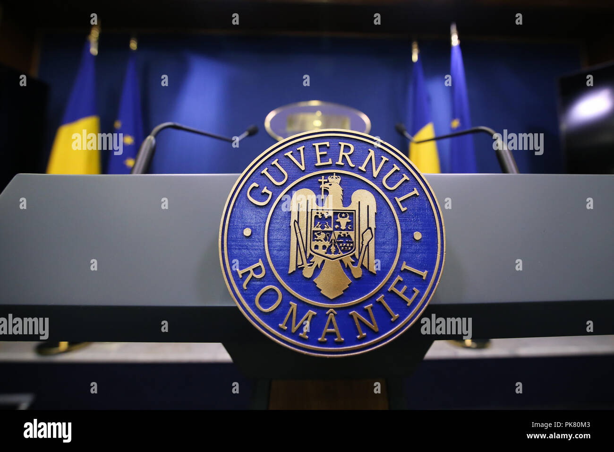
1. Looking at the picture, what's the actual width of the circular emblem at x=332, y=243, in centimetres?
roughly 32.1 centimetres
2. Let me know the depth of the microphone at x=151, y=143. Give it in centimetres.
roughly 71.6 centimetres
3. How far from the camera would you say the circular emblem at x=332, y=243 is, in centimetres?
roughly 50.6 centimetres
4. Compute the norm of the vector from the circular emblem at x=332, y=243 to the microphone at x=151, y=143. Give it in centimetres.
roughly 45.0 centimetres
